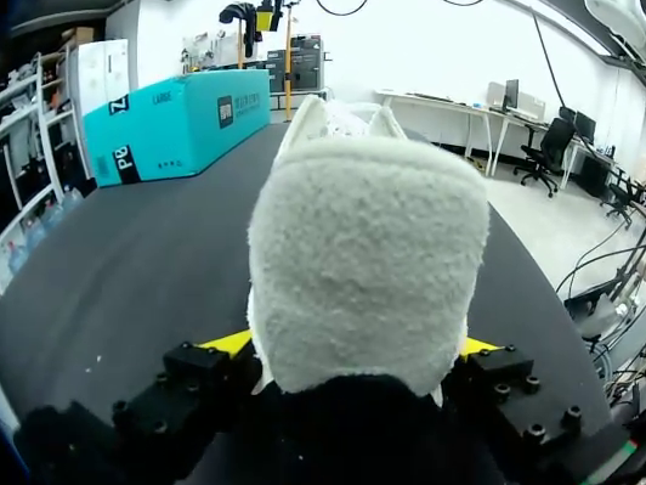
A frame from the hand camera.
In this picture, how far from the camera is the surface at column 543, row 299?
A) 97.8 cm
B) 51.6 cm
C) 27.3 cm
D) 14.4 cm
D

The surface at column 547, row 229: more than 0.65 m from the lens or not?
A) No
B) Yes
B

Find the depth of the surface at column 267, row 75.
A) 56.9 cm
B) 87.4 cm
A

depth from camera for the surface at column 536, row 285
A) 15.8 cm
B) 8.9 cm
A

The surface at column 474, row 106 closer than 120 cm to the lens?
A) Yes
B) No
B

